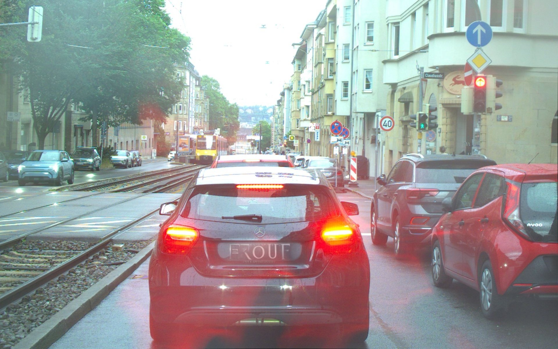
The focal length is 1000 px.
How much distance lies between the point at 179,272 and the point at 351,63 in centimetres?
6597

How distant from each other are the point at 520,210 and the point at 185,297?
341 cm

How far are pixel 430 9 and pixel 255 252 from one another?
3557 centimetres

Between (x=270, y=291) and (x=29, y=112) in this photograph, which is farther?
(x=29, y=112)

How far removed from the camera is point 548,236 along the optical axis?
356 inches

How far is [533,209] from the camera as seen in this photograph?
30.0 feet

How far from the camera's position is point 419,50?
147 feet

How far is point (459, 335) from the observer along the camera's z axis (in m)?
8.64

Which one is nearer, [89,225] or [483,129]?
[89,225]

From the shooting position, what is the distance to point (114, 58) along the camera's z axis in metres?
57.7

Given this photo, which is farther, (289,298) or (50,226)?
(50,226)

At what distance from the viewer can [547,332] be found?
29.3 ft

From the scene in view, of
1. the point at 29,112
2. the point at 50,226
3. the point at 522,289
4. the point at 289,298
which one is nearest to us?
the point at 289,298

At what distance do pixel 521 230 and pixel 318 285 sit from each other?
2.39 metres

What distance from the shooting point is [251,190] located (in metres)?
7.82

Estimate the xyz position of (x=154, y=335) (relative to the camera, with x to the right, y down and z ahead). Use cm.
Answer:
(-98, 130, 794)

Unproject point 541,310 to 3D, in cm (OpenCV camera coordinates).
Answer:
(242, 127, 909)

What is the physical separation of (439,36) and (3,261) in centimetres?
2359

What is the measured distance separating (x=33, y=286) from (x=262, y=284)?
558 cm

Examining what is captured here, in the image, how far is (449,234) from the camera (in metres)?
11.4

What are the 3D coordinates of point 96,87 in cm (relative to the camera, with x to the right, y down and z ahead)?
(-1152, -529, 6350)

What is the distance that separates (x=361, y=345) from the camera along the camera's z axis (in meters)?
7.66

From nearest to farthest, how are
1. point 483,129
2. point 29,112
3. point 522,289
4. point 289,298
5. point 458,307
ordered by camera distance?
point 289,298
point 522,289
point 458,307
point 483,129
point 29,112
